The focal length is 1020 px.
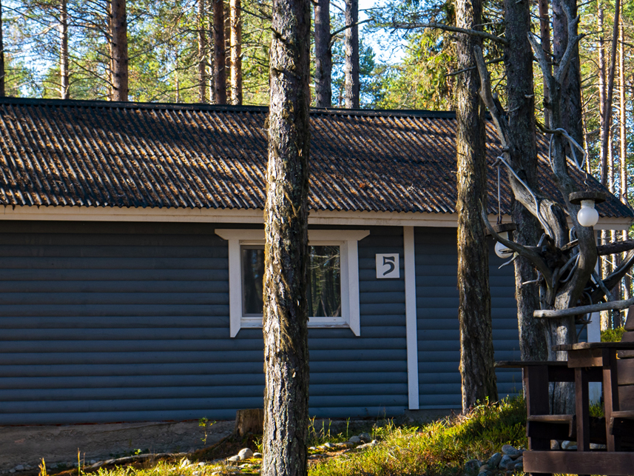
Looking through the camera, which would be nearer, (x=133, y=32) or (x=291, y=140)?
(x=291, y=140)

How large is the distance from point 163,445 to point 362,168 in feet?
17.7

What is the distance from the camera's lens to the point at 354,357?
15.2m

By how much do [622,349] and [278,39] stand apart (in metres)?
4.10

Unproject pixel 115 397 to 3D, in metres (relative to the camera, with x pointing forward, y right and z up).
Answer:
(14.23, -2.88, -2.27)

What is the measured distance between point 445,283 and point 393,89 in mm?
24400

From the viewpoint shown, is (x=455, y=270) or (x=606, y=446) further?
(x=455, y=270)

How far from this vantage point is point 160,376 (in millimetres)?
14447

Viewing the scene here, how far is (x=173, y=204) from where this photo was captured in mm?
14144

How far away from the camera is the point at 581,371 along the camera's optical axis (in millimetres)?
5799

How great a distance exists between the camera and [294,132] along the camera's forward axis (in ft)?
27.3

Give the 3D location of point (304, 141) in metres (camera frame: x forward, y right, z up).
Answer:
(8.39, -0.11, 0.78)

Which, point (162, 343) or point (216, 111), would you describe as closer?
point (162, 343)

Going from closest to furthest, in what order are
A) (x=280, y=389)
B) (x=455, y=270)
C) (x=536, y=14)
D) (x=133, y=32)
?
(x=280, y=389), (x=455, y=270), (x=536, y=14), (x=133, y=32)

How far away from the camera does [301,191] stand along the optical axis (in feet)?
27.2

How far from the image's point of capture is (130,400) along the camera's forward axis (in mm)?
14284

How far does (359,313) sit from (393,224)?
143 centimetres

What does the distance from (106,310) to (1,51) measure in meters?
11.1

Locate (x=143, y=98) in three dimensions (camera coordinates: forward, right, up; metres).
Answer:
(41.36, -7.05, 5.64)

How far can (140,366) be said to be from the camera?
14407 millimetres

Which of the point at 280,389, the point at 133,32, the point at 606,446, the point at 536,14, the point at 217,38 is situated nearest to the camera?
the point at 606,446

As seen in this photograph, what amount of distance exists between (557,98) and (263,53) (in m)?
31.2

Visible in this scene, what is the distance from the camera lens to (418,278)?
15627mm
